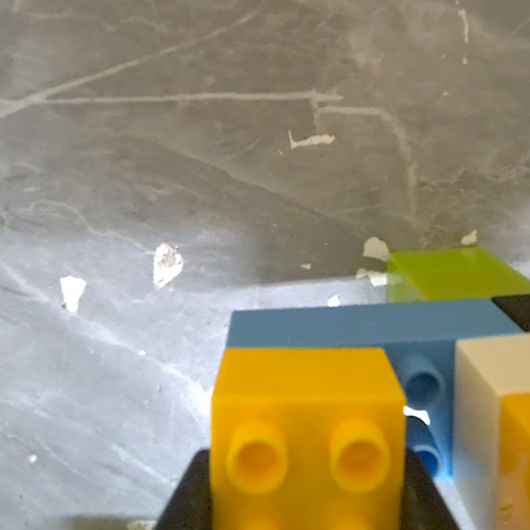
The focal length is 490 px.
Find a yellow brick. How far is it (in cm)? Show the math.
Location: (309, 409)
Endpoints: (211, 470), (402, 470)
Size in the image = 402 − 211 = 191 px
True size ≈ 3.1 cm
Distance from the camera = focal length × true size ÷ size in the image = 490 × 3.1 ÷ 191 = 8.0 cm
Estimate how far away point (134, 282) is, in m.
0.15
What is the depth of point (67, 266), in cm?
15.0
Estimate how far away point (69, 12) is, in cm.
13.7
